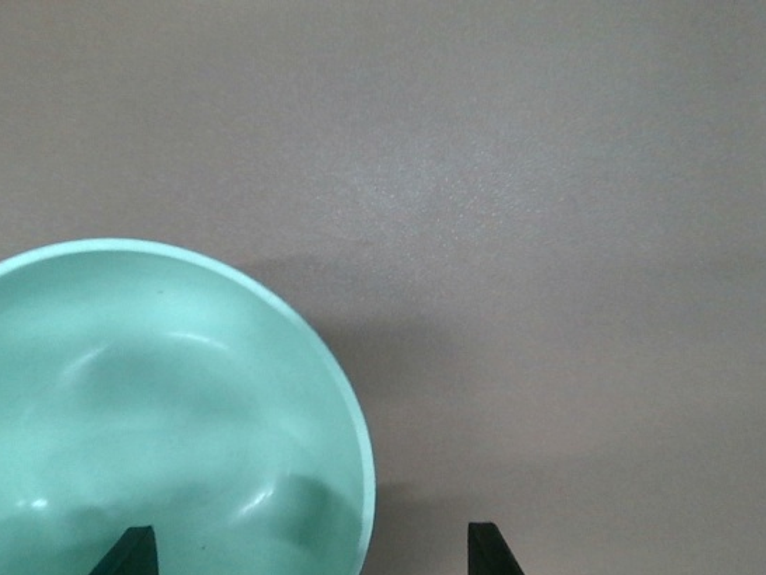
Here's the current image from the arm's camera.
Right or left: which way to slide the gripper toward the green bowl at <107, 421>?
Looks like left.
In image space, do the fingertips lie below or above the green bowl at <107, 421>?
The fingertips appear below the green bowl at <107, 421> in the image.
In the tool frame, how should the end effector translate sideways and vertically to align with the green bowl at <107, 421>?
Move the gripper 2.8 in to the left and 1.1 in up.
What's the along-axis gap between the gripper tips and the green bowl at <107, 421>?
Approximately 1.0 in.
